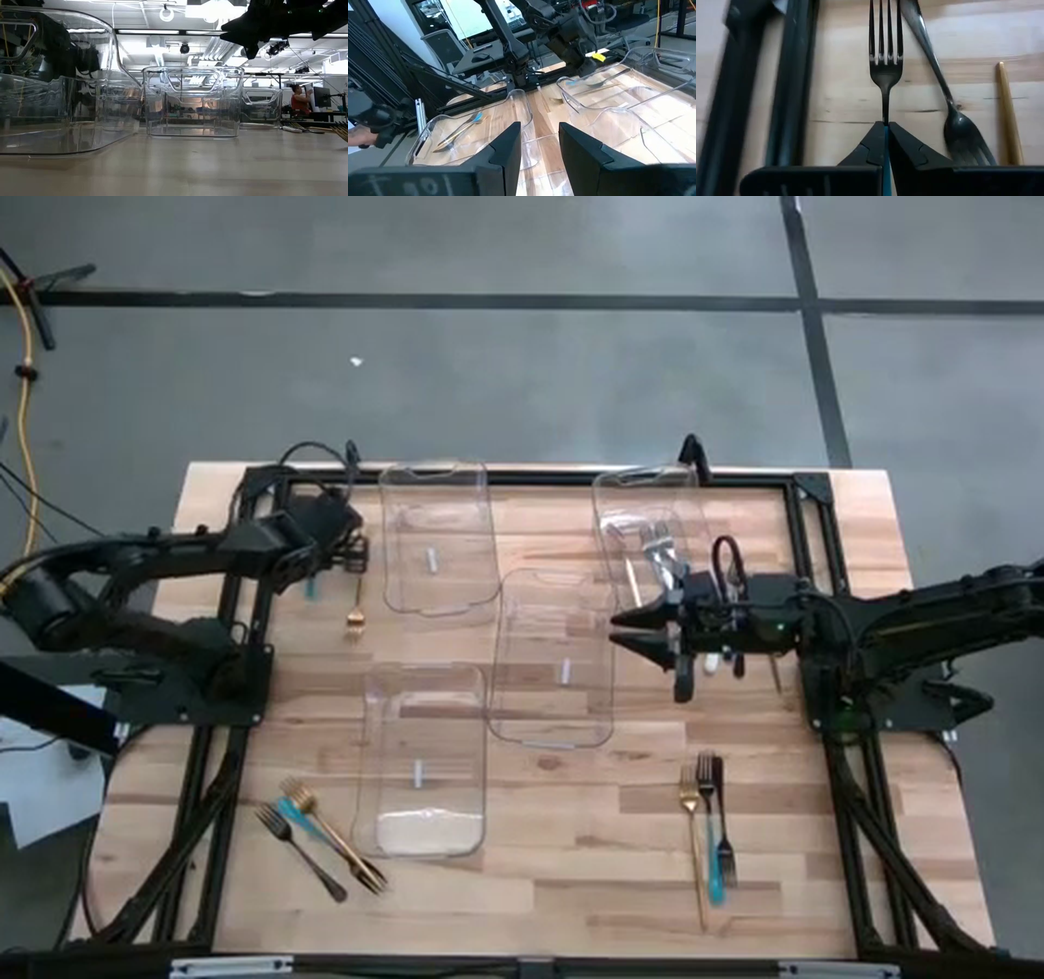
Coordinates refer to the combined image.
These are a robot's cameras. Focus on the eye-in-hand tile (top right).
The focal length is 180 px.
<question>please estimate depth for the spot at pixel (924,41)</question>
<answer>13.9 cm.</answer>
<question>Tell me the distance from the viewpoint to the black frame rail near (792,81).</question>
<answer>13.7 cm.</answer>
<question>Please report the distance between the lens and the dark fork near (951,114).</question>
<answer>12.3 cm.</answer>
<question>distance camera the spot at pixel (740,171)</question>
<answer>13.8 cm.</answer>
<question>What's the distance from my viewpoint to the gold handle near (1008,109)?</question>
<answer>11.9 cm.</answer>
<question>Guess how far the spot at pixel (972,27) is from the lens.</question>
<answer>13.7 cm.</answer>
